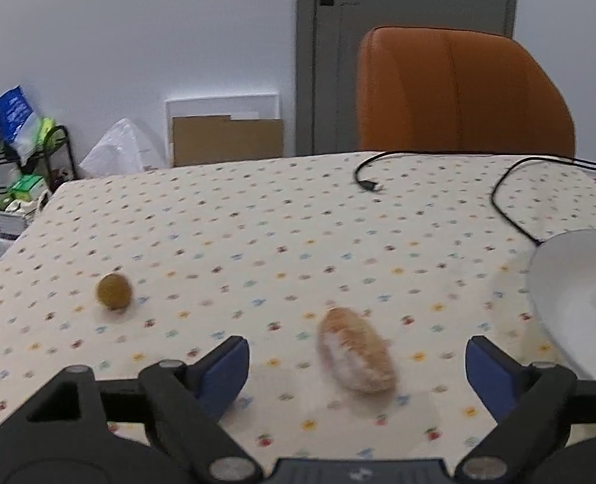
Along the camera's viewing axis, the small round greenish-brown fruit at 115,292 is 30cm out.
Of the two, the peeled citrus segment at 357,348 and the worktop at 249,248, the farther is the worktop.
Straight-line distance, the small round greenish-brown fruit at 115,292 to the worktop at 249,248: 12cm.
The straight-line distance between the peeled citrus segment at 357,348 and the surface at 482,259 is 16cm.
In camera coordinates, the surface at 496,394 has a depth of 11cm.
Between the surface at 83,79 and the surface at 52,337, the one more in the foreground is the surface at 52,337.
distance from the surface at 496,394 to the surface at 538,421 is roughly 4cm
